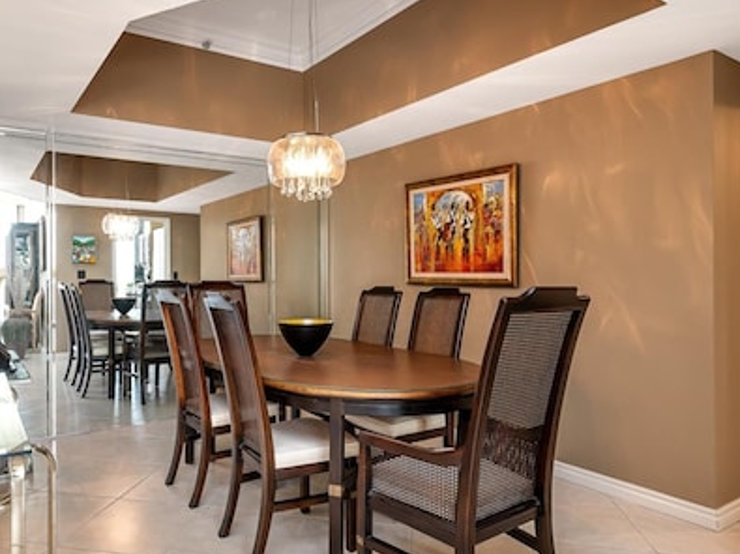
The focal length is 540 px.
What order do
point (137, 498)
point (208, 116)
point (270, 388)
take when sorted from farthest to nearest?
point (208, 116)
point (137, 498)
point (270, 388)

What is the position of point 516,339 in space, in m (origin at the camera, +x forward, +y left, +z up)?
(1.68, -0.42, -0.18)

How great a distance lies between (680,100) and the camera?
293 cm

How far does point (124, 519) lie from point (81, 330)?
231 centimetres

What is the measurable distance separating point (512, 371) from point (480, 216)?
2.28 metres

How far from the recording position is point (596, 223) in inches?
129

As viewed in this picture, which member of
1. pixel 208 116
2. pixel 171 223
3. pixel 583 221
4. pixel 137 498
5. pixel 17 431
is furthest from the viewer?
pixel 171 223

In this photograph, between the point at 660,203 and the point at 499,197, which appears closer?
the point at 660,203

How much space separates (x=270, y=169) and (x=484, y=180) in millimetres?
1468

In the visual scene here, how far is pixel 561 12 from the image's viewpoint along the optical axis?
2.73 meters

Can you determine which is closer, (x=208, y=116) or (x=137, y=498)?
(x=137, y=498)

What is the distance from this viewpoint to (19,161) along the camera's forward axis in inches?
147

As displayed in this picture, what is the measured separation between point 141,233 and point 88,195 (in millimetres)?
552

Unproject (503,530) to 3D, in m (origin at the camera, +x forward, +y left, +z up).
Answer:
(1.81, -0.41, -0.81)

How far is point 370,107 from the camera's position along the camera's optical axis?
13.0 ft

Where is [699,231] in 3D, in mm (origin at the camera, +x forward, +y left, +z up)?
(2873, -1569, 223)

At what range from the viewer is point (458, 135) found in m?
4.06

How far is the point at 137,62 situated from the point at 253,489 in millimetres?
2963

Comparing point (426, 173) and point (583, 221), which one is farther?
point (426, 173)

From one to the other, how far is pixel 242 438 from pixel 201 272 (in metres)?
3.02

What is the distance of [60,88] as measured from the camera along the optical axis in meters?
3.00

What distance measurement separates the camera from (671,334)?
298cm

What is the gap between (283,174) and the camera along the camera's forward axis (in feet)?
10.4
